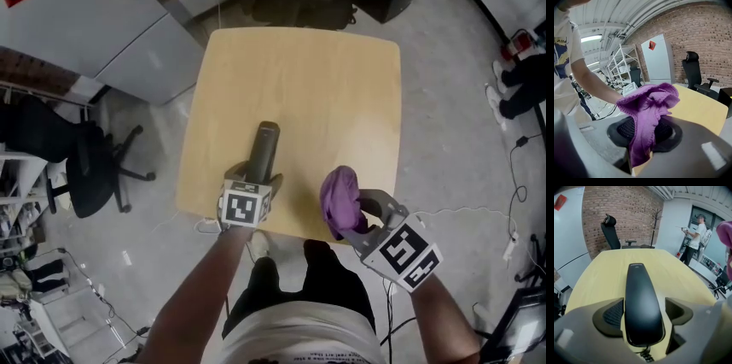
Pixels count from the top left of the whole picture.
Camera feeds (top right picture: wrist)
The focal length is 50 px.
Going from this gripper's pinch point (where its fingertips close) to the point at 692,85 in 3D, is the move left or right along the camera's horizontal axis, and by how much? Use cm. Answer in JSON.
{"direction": "right", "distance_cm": 81.1}

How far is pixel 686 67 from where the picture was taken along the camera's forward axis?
634 millimetres

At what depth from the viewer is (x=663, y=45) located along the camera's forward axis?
0.687 meters

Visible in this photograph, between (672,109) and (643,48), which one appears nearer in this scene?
(672,109)

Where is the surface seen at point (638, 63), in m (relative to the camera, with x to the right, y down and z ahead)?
(-0.209, -1.057, 2.013)

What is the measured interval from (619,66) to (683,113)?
292.2 cm

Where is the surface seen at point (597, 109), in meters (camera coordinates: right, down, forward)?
(-1.976, 0.901, 1.836)

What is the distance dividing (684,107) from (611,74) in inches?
191.19

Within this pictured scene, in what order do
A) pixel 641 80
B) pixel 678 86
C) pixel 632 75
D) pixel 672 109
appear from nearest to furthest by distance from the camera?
pixel 672 109 → pixel 678 86 → pixel 632 75 → pixel 641 80

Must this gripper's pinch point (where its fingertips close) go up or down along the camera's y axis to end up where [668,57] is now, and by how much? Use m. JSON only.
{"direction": "up", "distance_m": 0.581}

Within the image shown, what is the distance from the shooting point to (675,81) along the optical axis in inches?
51.72

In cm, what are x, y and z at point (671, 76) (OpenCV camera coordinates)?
(51.5, -23.3, 88.6)

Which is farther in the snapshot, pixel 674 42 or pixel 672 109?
pixel 674 42

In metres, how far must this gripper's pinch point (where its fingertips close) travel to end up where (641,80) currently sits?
2.223

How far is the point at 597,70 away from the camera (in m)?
4.426

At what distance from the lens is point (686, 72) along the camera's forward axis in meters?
0.647

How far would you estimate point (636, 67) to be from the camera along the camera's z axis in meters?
1.368

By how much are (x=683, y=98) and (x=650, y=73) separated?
925 mm

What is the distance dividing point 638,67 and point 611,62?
171.6 centimetres

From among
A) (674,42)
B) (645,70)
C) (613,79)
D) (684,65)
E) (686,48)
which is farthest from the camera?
(613,79)

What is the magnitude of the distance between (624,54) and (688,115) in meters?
2.823

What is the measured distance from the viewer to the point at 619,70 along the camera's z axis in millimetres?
2153

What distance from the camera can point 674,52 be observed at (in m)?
1.020

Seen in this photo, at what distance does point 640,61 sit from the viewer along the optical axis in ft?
6.312

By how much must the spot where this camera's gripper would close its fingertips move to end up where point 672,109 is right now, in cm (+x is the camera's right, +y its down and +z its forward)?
(18.7, 7.9, 18.8)

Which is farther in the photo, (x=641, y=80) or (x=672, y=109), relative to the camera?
(x=641, y=80)

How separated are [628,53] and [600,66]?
455.3 centimetres
